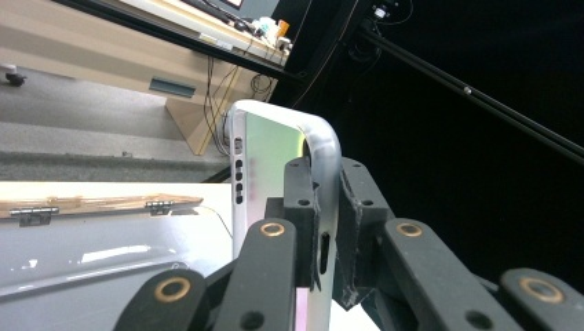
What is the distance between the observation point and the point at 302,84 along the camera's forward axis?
1381 millimetres

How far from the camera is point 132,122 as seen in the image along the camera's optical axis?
1.72 meters

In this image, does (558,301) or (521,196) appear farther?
(521,196)

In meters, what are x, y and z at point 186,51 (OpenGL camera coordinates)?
(-0.483, 0.519, -1.355)

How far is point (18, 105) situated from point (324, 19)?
145.3 cm

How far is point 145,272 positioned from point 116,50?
117.2 cm

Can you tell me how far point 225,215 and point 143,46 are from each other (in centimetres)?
107.4

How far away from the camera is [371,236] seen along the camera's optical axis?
0.08 metres

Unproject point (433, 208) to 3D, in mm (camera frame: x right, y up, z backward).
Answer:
(538, -165, -1143)

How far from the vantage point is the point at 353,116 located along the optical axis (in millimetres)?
1413

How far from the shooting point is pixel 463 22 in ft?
3.50

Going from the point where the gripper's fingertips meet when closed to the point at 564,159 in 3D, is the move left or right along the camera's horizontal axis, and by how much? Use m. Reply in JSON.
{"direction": "right", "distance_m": 0.781}

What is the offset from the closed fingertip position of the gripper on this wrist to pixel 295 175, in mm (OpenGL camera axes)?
(-9, 4, 18)

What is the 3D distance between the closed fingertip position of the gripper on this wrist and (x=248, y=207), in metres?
0.10

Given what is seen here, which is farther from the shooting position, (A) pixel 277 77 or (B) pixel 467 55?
(A) pixel 277 77

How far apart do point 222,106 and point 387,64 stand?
0.89m

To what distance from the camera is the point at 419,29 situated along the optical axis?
117.5 cm

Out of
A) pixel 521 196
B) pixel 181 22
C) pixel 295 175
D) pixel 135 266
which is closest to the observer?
pixel 295 175

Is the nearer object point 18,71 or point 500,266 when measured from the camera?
point 500,266

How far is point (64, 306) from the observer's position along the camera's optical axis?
0.29 meters

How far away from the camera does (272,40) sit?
1657 mm

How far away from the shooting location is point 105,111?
1672 mm

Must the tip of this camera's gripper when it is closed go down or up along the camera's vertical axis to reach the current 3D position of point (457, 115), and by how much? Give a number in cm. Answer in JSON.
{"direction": "up", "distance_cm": 19.0}

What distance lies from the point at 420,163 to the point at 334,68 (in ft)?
1.89

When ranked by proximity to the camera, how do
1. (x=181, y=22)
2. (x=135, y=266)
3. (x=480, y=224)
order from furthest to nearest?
(x=181, y=22) > (x=480, y=224) > (x=135, y=266)

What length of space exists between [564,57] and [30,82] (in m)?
2.27

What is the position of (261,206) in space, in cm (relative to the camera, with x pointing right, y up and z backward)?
(-2.1, -2.6, -19.4)
